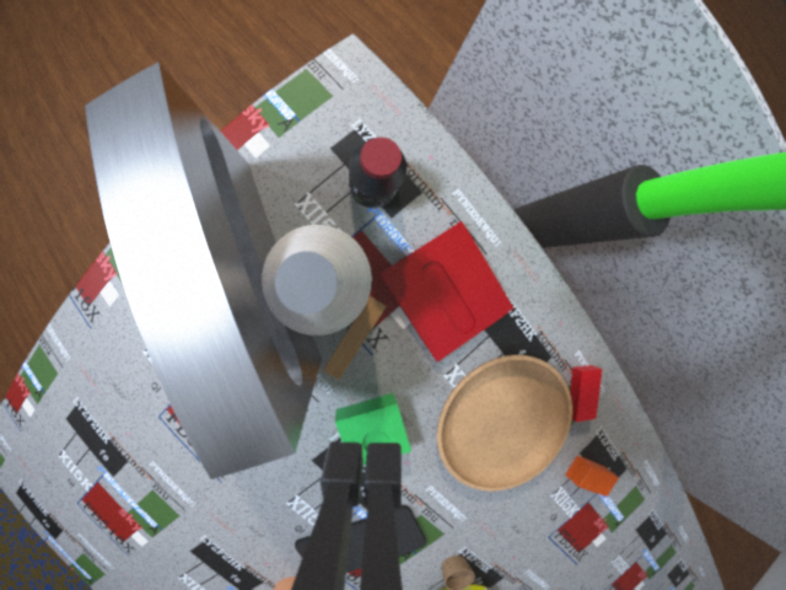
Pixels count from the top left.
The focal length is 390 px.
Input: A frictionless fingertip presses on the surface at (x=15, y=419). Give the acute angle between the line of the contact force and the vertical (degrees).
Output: 0
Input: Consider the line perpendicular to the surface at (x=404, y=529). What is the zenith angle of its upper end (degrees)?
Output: 0
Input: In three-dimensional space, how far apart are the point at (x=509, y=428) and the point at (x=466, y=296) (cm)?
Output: 15.7
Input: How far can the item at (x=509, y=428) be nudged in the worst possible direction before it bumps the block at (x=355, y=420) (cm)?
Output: 2.8
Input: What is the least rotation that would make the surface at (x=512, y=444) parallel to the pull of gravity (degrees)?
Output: 90
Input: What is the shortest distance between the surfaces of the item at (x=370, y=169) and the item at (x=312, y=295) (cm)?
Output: 4.2
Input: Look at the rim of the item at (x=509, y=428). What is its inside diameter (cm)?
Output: 14.8
